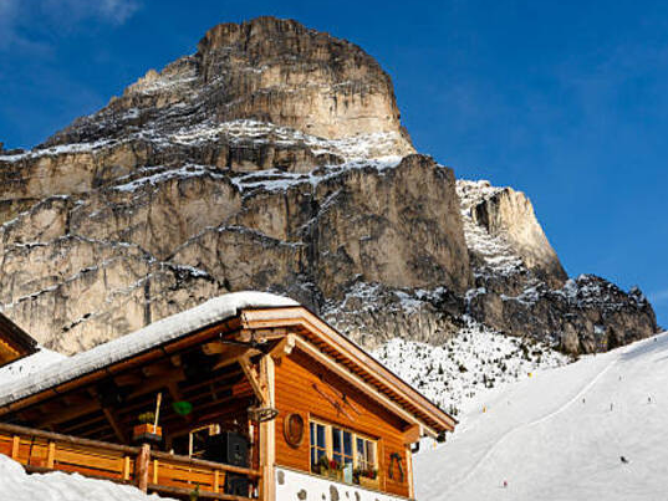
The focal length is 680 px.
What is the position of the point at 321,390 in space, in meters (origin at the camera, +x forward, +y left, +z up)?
(12.78, 0.22, -2.65)

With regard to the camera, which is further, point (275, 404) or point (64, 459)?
point (275, 404)

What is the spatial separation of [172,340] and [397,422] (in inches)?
277

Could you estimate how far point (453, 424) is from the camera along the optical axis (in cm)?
1741

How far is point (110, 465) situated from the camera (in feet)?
27.2

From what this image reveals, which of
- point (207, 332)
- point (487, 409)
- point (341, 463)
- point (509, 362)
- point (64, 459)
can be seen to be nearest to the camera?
point (64, 459)

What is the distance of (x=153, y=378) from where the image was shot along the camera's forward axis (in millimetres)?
11940

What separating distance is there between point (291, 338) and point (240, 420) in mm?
1679

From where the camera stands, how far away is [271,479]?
10.3 metres

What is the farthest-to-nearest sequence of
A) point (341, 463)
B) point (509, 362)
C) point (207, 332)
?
point (509, 362) → point (341, 463) → point (207, 332)

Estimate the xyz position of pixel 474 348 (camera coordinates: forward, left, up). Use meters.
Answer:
(75.46, -15.86, -11.11)

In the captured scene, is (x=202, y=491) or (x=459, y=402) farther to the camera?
(x=459, y=402)

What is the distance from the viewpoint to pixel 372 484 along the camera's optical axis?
13957 millimetres

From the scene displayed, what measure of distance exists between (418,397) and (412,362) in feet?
186

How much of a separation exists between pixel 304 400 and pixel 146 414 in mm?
2713

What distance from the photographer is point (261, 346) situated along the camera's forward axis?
11036 mm

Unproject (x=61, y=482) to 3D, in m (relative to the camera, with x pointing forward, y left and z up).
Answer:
(7.20, 2.80, -2.40)

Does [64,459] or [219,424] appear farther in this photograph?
[219,424]

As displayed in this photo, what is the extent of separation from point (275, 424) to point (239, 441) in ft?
2.82

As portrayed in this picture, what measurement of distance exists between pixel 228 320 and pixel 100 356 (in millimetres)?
2491

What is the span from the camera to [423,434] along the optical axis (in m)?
16.4

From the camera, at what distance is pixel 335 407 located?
43.3ft

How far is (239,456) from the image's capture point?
1019 centimetres
